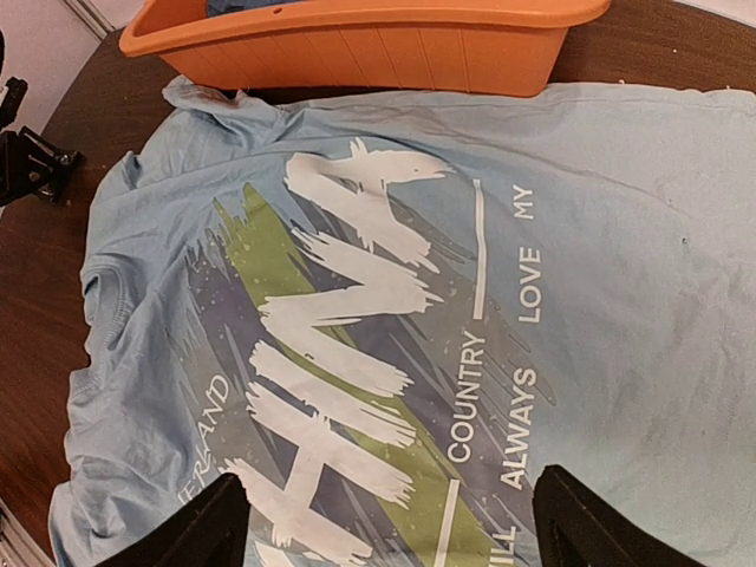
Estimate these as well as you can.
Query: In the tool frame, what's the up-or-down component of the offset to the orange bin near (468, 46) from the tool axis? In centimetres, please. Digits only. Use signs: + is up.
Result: 13.2
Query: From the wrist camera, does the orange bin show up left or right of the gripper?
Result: right
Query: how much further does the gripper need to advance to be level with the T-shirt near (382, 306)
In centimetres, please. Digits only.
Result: 14.8
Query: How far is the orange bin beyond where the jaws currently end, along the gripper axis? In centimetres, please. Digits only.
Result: 19.0
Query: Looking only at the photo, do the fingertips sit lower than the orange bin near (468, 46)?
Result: yes
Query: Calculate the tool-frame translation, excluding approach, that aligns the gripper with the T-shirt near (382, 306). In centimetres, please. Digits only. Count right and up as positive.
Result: [-0.3, -2.2]
